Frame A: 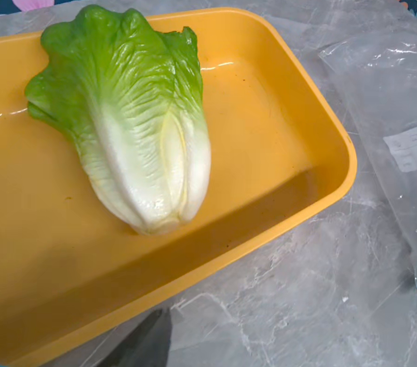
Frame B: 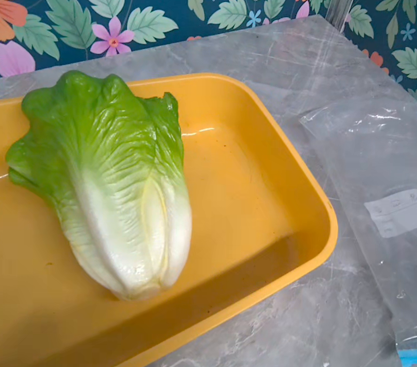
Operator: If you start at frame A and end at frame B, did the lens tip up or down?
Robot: Up.
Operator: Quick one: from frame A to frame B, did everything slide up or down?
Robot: Down.
